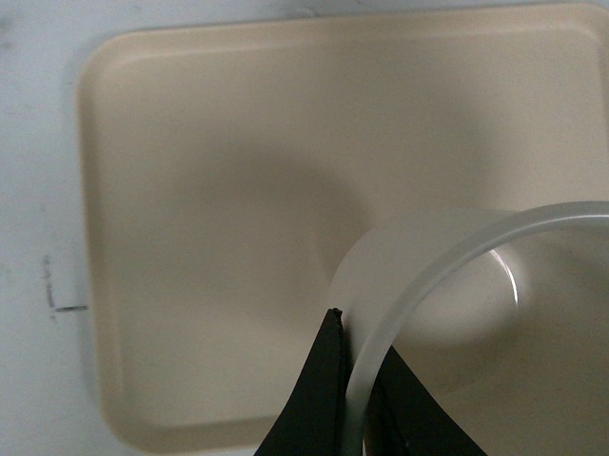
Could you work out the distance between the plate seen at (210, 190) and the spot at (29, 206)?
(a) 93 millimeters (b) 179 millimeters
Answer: a
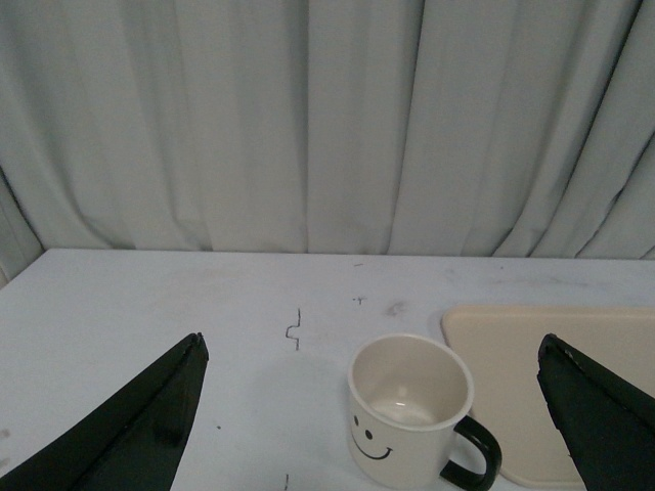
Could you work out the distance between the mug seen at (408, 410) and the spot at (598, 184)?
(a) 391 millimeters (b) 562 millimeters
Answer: a
